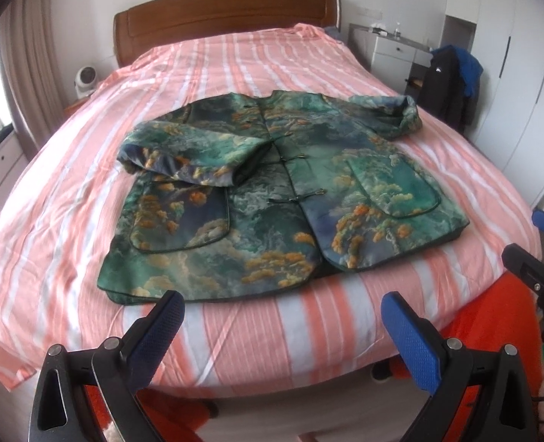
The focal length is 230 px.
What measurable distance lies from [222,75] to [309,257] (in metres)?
0.986

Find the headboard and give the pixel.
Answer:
[223,15]

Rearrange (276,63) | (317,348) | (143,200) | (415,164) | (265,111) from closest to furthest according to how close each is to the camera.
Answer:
(317,348) → (143,200) → (415,164) → (265,111) → (276,63)

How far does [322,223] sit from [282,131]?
250mm

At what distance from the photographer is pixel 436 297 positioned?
249 mm

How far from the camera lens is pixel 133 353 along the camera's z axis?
61 mm

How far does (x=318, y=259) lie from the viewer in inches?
10.29

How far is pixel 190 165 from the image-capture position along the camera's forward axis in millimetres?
327

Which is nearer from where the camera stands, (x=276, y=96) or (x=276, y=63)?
(x=276, y=96)

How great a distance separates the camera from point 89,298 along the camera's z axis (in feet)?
0.767

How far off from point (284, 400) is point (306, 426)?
0.117 metres

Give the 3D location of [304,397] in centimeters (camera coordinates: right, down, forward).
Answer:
(9.7, 55.2, 57.8)

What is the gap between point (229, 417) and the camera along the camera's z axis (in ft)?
1.729

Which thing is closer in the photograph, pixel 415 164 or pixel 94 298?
pixel 94 298

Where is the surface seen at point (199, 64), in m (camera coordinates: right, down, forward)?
(-0.413, -0.877, 1.064)

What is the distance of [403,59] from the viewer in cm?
138.9

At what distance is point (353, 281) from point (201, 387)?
0.221 meters

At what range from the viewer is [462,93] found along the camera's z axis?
1.191m
